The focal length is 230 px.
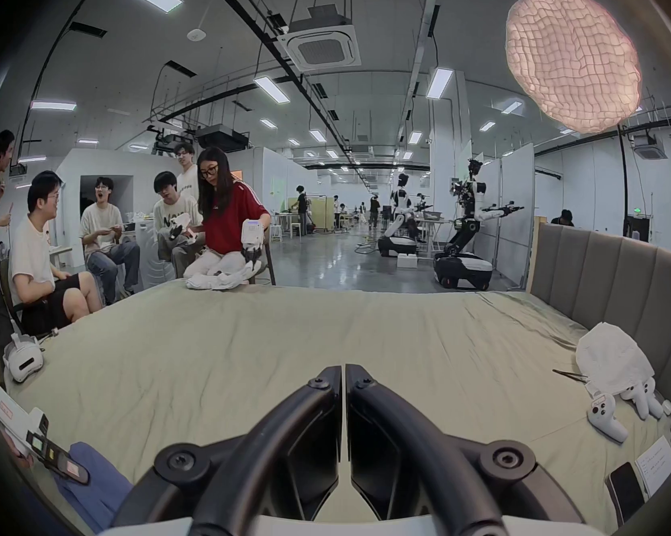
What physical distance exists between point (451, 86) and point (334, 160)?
461.5 cm

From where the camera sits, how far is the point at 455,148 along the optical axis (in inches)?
193.06

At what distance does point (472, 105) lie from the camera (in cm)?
479.1

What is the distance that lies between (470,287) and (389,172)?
5.742 metres

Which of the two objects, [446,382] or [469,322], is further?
[469,322]

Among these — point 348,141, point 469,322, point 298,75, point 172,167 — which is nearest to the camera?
point 469,322

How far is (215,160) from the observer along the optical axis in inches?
46.23

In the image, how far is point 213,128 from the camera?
5.294 m

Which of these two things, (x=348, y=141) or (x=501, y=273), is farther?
(x=348, y=141)

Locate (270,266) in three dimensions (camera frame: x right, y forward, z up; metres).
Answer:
(-0.542, 1.849, 0.008)

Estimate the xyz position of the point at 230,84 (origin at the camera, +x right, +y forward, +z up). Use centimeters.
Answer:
(-295.0, 450.4, 502.5)

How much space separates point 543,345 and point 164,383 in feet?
3.279

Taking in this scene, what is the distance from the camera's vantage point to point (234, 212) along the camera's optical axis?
132.0cm

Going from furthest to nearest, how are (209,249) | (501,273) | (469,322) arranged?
(501,273) → (209,249) → (469,322)

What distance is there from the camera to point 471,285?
231.3 cm

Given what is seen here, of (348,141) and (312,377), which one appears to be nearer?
(312,377)

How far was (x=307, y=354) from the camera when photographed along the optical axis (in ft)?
1.769

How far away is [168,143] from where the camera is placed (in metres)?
5.295

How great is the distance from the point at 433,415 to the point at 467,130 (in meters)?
6.698

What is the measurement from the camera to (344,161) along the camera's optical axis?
24.465 feet

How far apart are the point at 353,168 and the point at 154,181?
6.631 meters

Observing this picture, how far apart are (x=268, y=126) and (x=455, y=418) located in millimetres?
8653

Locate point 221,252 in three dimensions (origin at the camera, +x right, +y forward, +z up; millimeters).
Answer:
(-768, 1414, 103)
